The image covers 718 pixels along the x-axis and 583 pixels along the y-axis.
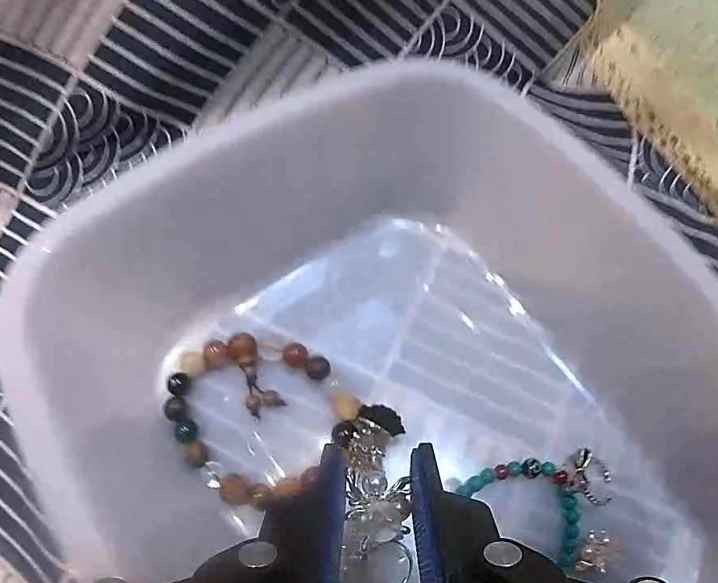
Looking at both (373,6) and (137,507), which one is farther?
(373,6)

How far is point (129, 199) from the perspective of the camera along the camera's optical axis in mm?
152

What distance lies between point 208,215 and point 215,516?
0.360 feet

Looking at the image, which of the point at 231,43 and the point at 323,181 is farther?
the point at 231,43

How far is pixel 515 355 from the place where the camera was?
0.203 m

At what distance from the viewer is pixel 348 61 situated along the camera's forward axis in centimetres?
25.9

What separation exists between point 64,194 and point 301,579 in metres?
0.241

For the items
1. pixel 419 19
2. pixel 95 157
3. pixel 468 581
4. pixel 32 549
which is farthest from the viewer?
pixel 419 19

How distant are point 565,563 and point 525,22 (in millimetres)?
286

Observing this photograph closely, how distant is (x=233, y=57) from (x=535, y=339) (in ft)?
0.662

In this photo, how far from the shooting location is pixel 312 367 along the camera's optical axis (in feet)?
0.619

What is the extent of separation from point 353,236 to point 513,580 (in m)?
0.176

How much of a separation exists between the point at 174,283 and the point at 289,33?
0.478 ft

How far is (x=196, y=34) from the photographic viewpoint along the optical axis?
211 millimetres

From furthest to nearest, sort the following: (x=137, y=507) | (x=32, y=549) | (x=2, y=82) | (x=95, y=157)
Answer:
(x=95, y=157) > (x=2, y=82) > (x=32, y=549) > (x=137, y=507)

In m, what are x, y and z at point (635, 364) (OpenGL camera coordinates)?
(0.112, -0.028, -0.177)

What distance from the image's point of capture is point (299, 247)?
213 mm

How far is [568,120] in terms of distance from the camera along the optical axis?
0.865 feet

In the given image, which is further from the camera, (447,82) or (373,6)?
(373,6)

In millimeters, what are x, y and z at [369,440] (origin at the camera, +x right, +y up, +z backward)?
(4, -54, -175)

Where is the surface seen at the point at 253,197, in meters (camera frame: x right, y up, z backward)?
(-0.040, 0.036, -0.184)

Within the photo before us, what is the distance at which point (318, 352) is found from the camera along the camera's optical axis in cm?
19.9

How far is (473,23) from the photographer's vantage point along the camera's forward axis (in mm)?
262
